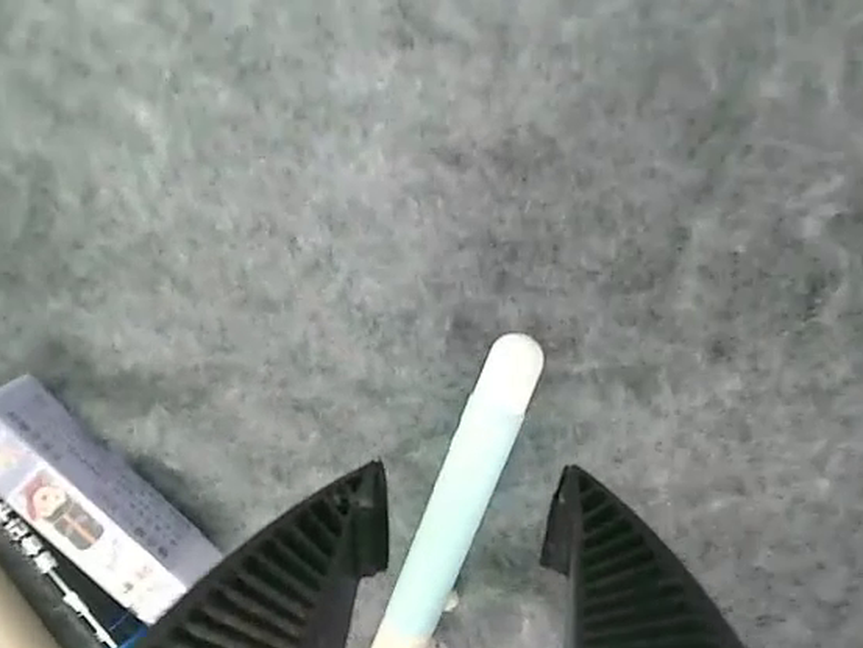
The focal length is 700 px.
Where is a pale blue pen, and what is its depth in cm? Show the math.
Position in the image: (490, 420)
Edges: (415, 536), (466, 556)
Span in the image = sqrt((466 - 415)^2 + (556 - 536)^2) = 55 px
True span ≈ 1.2 cm
Depth = focal length * true span / span in the image = 700 * 1.2 / 55 = 15.3 cm
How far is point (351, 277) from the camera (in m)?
0.147
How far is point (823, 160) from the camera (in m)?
0.135
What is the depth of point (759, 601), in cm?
16.1
